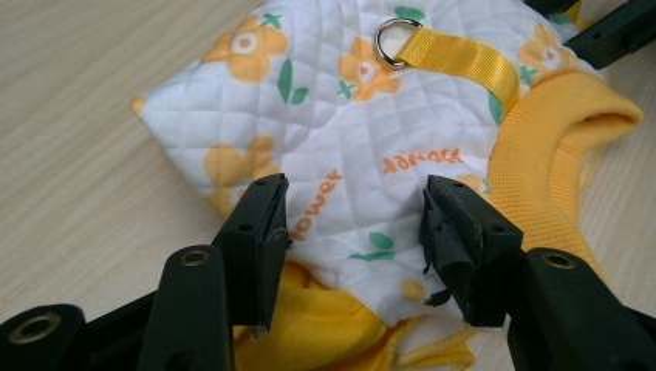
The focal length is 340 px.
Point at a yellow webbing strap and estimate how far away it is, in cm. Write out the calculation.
Position in the image: (455, 57)
Endpoints: (410, 38), (517, 91)
Span in the image = sqrt((517 - 410)^2 + (91 - 38)^2) = 119 px
True span: about 4.3 cm
Distance = focal length * true span / span in the image = 340 * 4.3 / 119 = 12.3 cm
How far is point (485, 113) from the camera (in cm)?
10.5
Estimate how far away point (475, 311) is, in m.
0.07
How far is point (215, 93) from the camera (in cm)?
9.6
